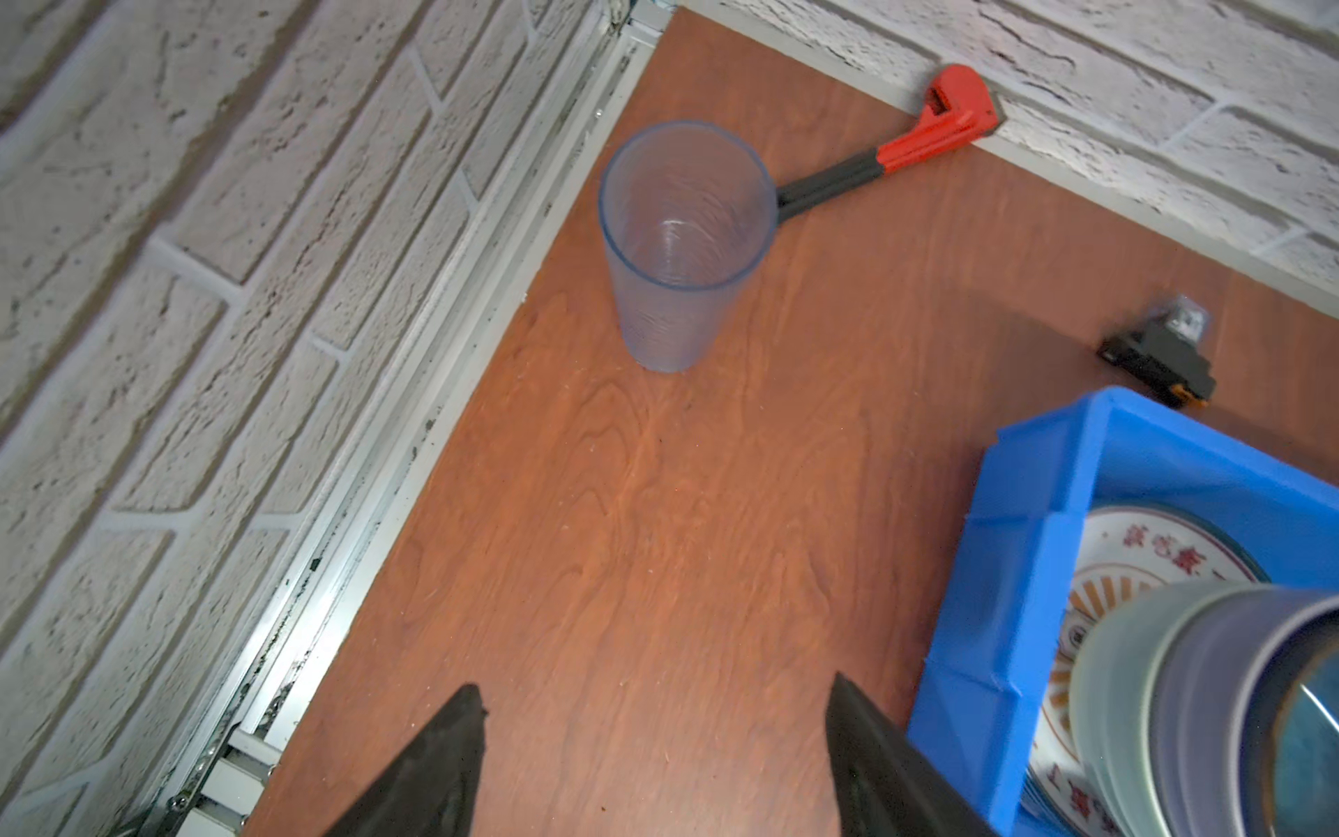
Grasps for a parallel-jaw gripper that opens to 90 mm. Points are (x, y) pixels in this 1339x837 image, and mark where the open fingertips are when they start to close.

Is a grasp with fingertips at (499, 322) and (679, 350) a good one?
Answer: No

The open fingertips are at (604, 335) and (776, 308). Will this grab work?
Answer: No

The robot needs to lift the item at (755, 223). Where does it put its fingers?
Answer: [[591, 261], [763, 292]]

